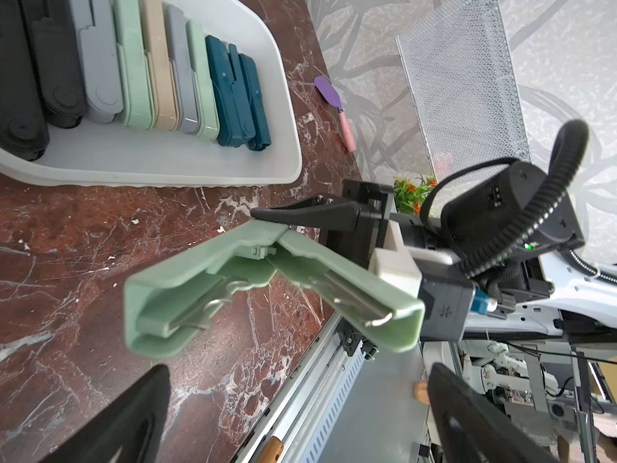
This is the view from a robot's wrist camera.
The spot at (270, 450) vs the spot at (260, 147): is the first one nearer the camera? Yes.
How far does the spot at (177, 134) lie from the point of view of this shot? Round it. Around 13 in.
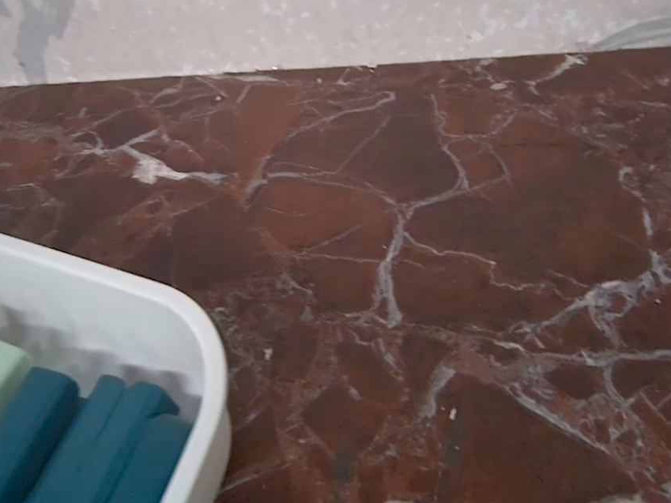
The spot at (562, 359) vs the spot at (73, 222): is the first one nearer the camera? Yes.
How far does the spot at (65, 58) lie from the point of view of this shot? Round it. Around 18 in.
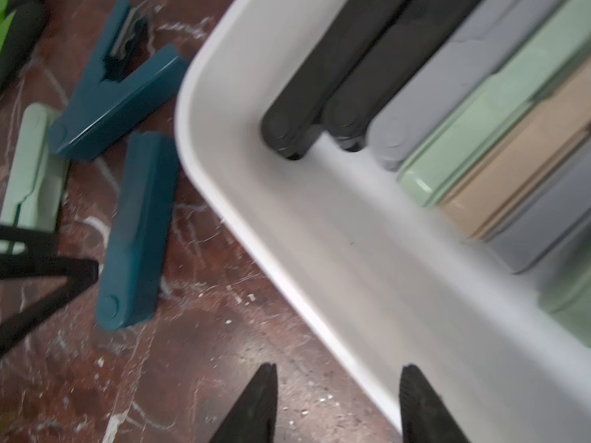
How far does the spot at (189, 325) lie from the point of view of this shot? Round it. Around 10 in.
